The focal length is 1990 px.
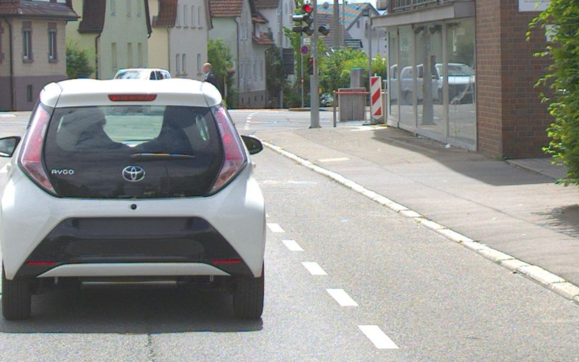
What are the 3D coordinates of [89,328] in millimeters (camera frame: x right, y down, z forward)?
(-1187, 868, 11790)

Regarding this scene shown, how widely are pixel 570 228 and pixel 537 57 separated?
39.8 ft

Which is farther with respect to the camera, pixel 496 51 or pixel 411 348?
pixel 496 51

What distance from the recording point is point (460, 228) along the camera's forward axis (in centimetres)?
1922

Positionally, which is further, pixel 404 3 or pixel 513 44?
pixel 404 3

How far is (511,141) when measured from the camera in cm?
3100

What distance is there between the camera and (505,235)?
1825 centimetres

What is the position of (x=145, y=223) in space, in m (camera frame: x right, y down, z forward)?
(-0.82, 0.24, 11.37)

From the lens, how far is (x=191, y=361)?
10449mm

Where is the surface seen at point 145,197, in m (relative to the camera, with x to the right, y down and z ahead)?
(-0.83, 0.10, 11.40)

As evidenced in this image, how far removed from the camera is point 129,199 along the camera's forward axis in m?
11.4

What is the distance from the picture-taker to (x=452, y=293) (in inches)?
544

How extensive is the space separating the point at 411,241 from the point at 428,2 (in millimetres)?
22930

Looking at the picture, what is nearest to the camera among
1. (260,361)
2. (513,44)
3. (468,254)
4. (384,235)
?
(260,361)

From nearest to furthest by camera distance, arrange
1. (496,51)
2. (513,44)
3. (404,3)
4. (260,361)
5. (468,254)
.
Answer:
(260,361) → (468,254) → (513,44) → (496,51) → (404,3)

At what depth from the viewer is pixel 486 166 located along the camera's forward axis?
96.4ft

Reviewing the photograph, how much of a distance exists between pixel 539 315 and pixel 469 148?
70.4 feet

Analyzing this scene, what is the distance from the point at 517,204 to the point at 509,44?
9576mm

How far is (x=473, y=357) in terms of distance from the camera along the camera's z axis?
35.5 ft

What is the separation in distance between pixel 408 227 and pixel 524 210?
78.2 inches

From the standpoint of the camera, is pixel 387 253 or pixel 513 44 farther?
pixel 513 44

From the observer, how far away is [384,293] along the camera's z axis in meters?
13.7

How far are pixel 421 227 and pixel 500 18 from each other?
13.1 metres
